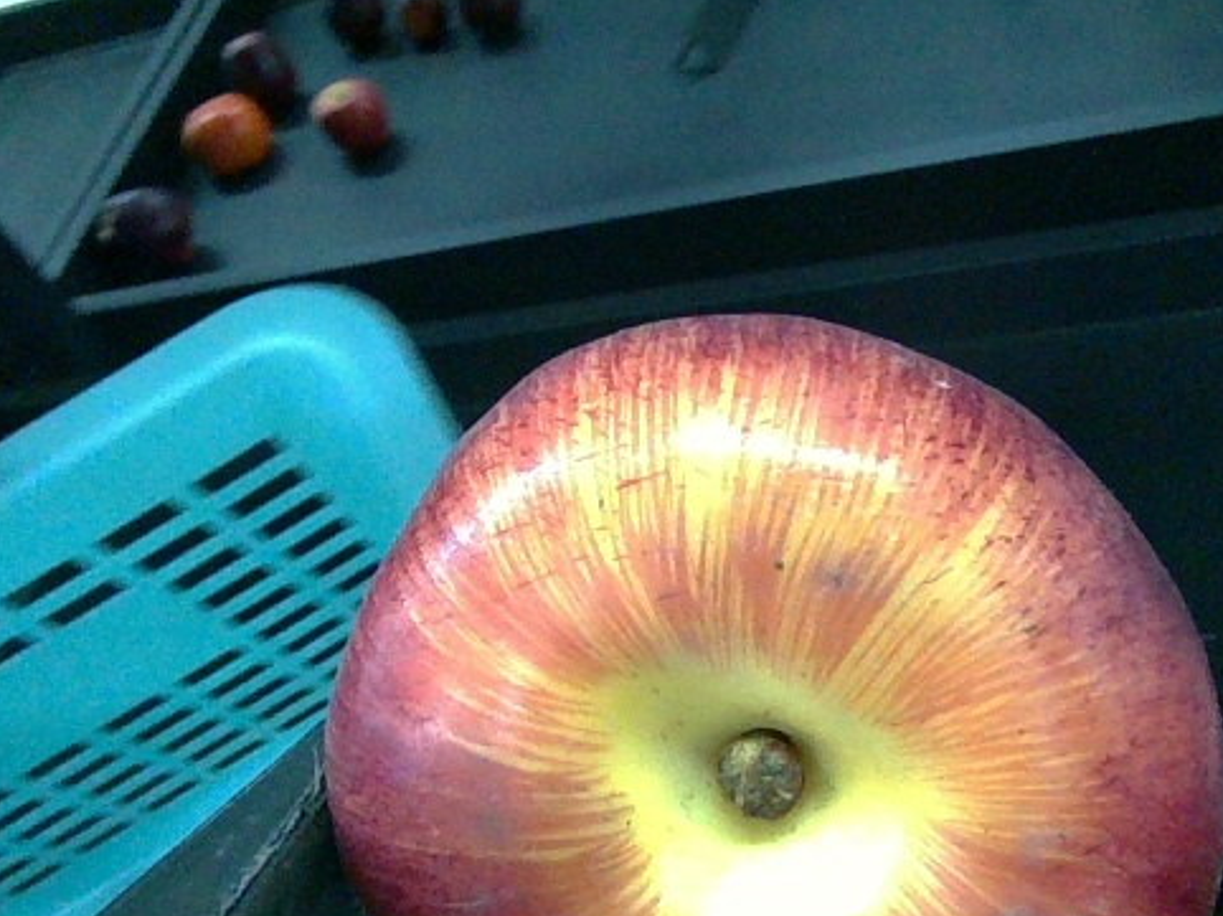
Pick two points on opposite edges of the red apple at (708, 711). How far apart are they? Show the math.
Real size ~ 6.7 cm
Edge pixels: (333, 711), (1216, 711)
Size in pixels = 1216 - 333 = 883 px
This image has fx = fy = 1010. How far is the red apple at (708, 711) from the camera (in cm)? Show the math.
Distance = focal length * real size / size in pixels = 1010 * 6.7 / 883 = 7.7 cm
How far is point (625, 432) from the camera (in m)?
0.073
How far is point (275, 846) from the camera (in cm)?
7.2
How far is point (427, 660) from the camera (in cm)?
7.5
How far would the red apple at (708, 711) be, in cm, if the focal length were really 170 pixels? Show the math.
Distance = focal length * real size / size in pixels = 170 * 6.7 / 883 = 1.3 cm
